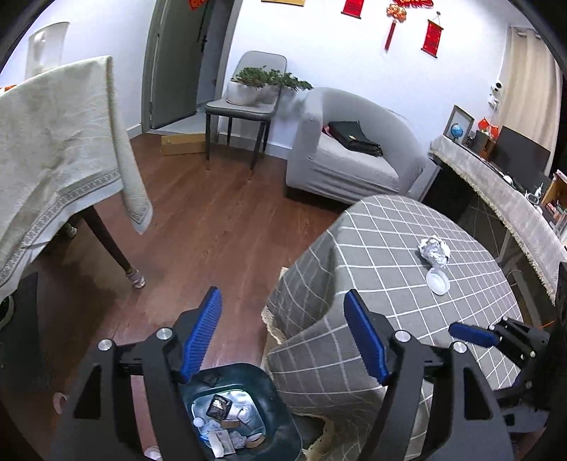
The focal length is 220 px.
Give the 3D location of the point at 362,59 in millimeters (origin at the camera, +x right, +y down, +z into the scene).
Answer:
(569, -1235, 1080)

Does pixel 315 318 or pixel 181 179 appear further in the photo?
pixel 181 179

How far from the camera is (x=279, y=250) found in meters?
0.949

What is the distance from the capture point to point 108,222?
81.8 centimetres

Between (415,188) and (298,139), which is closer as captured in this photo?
(298,139)

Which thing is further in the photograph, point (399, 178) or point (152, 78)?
point (152, 78)

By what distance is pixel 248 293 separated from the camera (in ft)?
2.504

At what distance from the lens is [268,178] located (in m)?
1.390

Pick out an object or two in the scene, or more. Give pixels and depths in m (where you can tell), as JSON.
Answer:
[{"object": "dark green trash bin", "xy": [273, 397]}, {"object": "beige cloth", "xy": [53, 160]}, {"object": "grey checked cloth", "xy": [390, 284], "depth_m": 0.221}, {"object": "plant", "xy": [251, 77], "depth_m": 0.977}, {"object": "white plastic lid", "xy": [438, 283], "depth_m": 0.237}, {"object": "long sideboard", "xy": [496, 184]}]

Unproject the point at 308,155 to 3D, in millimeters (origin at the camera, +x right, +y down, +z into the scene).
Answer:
(132, -393, 1024)

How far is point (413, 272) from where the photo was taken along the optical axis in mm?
246

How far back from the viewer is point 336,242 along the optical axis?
0.256 meters

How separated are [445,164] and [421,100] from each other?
0.518 meters

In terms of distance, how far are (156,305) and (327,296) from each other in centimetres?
62.8

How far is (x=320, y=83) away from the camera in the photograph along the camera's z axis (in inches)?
50.03

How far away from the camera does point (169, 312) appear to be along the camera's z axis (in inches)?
24.73

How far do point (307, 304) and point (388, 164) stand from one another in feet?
3.769

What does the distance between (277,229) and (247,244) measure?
0.184m
